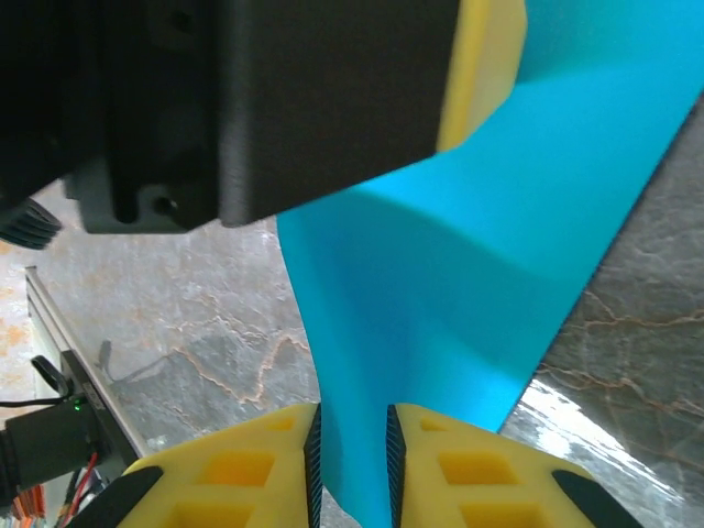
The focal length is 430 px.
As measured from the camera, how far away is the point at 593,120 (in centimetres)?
8.8

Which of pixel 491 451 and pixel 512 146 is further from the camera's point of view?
pixel 512 146

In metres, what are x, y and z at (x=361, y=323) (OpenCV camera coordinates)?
(0.002, 0.021, 0.145)

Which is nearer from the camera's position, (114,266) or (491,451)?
(491,451)

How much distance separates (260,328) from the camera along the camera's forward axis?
7.47 inches

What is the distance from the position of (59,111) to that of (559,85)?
0.092 metres

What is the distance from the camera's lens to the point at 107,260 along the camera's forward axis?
33.3 centimetres

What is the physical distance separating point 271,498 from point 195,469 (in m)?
0.015

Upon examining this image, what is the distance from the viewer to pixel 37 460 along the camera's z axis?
0.354 m

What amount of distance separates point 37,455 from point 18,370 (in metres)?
0.357

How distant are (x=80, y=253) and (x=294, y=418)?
0.389 m

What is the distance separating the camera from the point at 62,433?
1.211ft

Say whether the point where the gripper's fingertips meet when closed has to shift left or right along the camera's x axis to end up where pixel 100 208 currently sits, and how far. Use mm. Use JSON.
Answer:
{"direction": "left", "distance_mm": 38}

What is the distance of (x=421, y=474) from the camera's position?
2.47 inches

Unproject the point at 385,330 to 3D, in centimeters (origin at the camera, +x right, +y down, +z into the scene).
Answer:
(0.9, 2.2, 13.8)

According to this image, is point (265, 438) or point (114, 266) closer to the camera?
point (265, 438)

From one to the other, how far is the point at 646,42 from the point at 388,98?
55 mm

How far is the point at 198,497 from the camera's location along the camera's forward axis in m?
0.058

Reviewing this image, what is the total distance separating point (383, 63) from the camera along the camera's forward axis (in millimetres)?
61

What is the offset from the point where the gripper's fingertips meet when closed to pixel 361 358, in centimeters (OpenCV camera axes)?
(0.1, -0.2, 5.4)

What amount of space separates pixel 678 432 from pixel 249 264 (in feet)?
0.512

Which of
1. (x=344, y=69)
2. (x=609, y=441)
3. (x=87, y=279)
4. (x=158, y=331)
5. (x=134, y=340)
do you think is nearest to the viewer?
(x=344, y=69)

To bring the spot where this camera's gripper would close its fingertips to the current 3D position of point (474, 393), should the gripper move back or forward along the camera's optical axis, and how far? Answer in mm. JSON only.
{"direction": "forward", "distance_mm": 24}

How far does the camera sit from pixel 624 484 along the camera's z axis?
0.307ft

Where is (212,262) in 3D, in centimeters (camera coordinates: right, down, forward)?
(-7.1, 0.1, 21.3)

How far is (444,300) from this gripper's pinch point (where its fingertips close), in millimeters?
44

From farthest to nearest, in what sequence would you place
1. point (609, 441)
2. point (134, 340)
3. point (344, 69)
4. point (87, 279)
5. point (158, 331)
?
1. point (87, 279)
2. point (134, 340)
3. point (158, 331)
4. point (609, 441)
5. point (344, 69)
